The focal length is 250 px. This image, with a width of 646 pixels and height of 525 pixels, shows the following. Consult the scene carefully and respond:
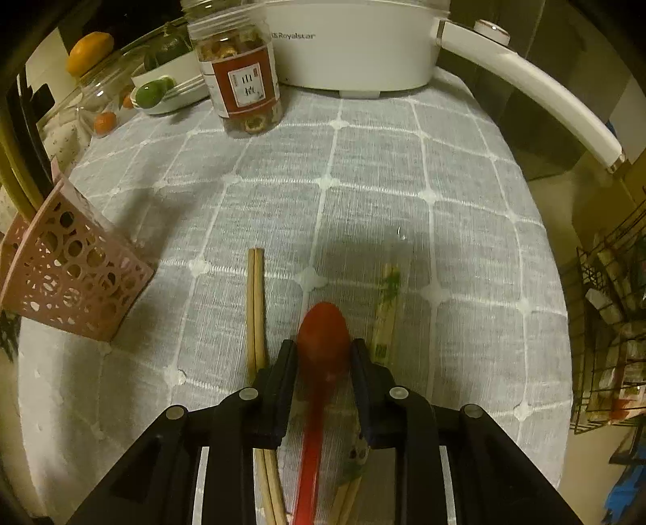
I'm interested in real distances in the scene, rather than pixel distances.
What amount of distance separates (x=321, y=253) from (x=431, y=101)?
218 millimetres

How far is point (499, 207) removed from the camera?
14.8 cm

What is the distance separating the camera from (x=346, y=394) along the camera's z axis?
0.377ft

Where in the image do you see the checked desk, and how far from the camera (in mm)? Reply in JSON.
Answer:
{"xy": [363, 194], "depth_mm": 154}

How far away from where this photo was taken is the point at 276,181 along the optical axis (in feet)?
0.528

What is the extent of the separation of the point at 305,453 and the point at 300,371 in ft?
0.144

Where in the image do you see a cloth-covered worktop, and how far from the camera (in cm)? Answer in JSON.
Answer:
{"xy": [404, 182], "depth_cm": 15.7}

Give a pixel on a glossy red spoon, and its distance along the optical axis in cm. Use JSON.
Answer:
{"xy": [323, 339], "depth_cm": 11.9}

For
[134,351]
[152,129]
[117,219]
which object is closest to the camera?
[134,351]

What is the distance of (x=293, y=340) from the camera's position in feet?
0.415

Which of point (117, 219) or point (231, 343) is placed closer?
point (231, 343)

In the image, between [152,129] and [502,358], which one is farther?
[152,129]

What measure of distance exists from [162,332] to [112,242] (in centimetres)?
6.3

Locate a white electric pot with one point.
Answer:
(351, 45)

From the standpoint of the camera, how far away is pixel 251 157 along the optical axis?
0.560 feet

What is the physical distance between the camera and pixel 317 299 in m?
0.133

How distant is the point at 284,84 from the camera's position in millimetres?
196

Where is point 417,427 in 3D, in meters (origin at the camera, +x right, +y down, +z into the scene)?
(0.027, 0.041, 0.059)

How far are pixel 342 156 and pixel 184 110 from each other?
21.5cm

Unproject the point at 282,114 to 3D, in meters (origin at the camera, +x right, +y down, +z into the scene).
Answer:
(-0.038, -0.154, 0.186)

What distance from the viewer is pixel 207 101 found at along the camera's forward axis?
0.210 m
